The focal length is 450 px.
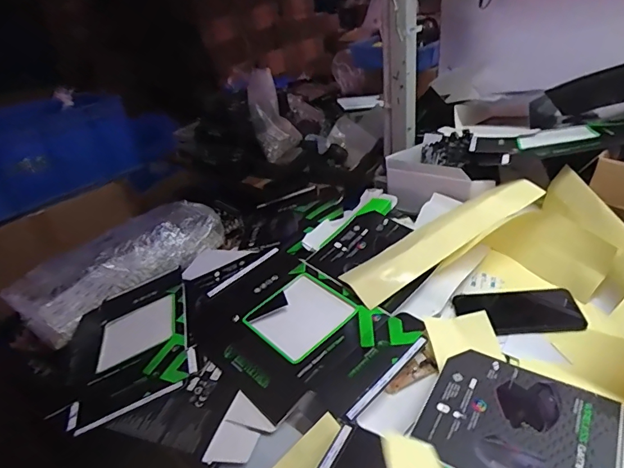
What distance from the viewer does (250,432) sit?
526 millimetres

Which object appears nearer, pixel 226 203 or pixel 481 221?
pixel 481 221

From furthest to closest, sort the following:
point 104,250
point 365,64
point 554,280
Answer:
point 365,64 > point 104,250 > point 554,280

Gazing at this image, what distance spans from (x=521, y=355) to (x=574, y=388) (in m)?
0.08

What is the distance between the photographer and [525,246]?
69.9cm

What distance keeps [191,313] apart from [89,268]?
0.27m

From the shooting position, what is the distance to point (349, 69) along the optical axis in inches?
60.08

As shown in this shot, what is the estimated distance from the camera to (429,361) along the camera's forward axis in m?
0.57

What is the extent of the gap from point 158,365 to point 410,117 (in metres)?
0.70

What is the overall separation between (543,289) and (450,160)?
0.32 m

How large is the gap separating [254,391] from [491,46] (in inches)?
38.70

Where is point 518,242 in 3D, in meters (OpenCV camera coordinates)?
(0.330, 0.013, 0.710)

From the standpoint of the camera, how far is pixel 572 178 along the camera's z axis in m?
0.69

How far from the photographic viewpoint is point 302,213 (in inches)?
36.76

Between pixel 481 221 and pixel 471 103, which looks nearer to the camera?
pixel 481 221

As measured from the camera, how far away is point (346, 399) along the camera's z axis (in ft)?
1.72

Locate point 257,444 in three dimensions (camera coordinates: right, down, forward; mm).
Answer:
(-62, 242, 519)

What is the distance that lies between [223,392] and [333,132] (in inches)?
29.57

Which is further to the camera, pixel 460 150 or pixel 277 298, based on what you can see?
pixel 460 150

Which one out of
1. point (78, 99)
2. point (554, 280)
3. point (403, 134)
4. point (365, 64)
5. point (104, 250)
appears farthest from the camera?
point (365, 64)

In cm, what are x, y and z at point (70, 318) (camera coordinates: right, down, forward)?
(-42.8, 15.0, 80.7)

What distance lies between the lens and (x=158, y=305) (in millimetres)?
756

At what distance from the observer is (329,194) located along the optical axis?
984 millimetres
